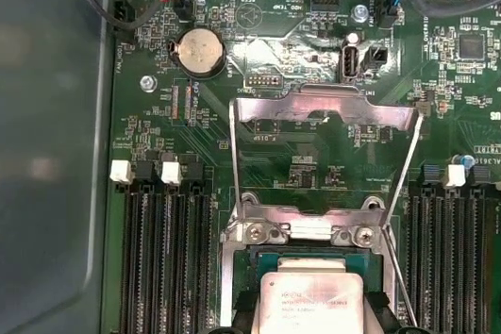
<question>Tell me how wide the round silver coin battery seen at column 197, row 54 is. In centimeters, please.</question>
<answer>2.2 centimeters</answer>
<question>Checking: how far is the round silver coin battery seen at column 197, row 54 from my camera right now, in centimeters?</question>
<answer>16.3 centimeters</answer>
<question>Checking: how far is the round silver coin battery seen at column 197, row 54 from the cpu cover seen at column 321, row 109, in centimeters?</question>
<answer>5.9 centimeters</answer>
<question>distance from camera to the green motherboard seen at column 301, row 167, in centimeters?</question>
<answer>16.6 centimeters</answer>
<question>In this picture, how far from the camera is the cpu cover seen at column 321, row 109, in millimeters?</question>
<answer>165 millimeters</answer>
